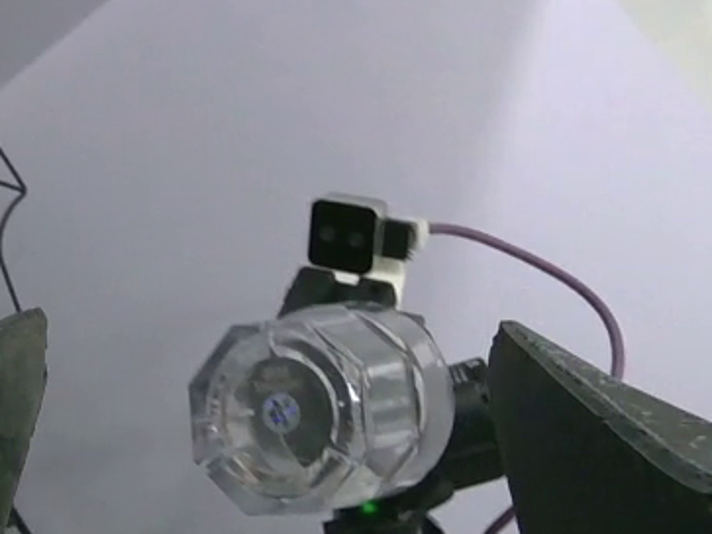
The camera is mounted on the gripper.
What distance separates the spot at (430, 140) from the camera?
approximately 33.9 inches
What distance separates the spot at (312, 214) from the camera?
approximately 17.8 inches
What distance separates the spot at (152, 181) from the camera?
approximately 34.6 inches
What distance separates the spot at (424, 442) from the camera?
approximately 11.4 inches
What distance separates the spot at (624, 144) from the camera?
approximately 33.5 inches
What distance separates the spot at (487, 519) from the camera?
approximately 31.8 inches
